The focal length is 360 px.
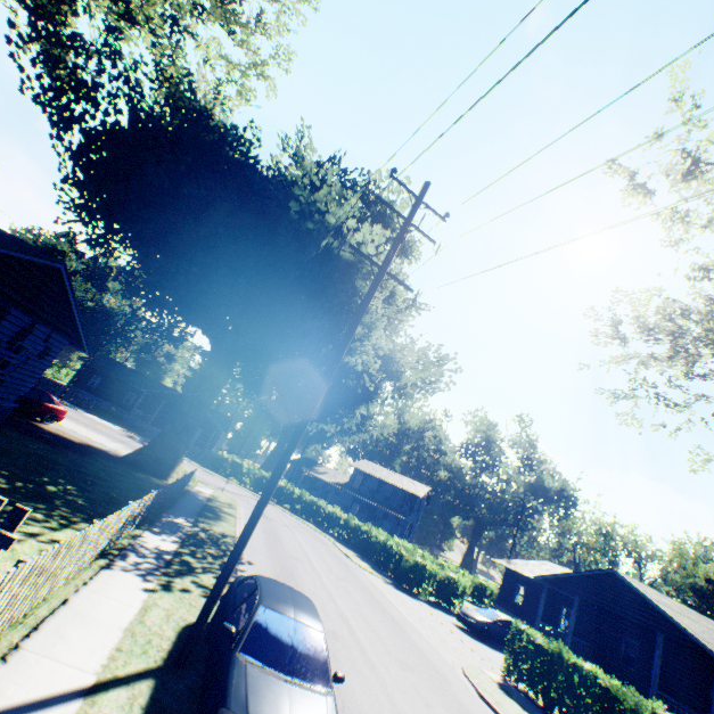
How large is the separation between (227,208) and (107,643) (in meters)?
15.9

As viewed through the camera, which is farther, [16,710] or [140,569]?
[140,569]

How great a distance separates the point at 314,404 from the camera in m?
7.77

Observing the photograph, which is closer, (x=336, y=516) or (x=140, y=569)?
(x=140, y=569)

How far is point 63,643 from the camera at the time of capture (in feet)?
17.8

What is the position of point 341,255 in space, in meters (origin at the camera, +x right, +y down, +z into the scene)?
(-0.84, -5.35, 19.28)

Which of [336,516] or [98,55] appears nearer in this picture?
[98,55]

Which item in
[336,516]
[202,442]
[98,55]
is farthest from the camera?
[202,442]

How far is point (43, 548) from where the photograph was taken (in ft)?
26.3

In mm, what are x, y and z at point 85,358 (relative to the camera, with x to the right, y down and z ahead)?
(-37228, 150, 50358)

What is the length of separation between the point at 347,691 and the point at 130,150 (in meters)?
21.3

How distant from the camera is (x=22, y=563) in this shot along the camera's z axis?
462 centimetres

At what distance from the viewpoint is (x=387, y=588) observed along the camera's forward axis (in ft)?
72.3

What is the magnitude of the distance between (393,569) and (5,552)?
81.2 feet

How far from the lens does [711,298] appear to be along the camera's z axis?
12.7 metres

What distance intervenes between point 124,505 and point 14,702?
34.9ft

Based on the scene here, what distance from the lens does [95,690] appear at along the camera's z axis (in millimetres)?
4888

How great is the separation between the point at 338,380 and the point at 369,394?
7.54 meters

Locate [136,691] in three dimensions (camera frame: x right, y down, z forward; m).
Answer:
(-3.16, 4.78, 5.20)

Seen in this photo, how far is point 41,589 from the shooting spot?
230 inches

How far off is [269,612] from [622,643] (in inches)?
1172

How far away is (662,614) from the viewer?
1868 cm

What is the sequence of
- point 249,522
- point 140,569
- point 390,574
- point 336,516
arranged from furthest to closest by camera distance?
point 336,516
point 390,574
point 140,569
point 249,522
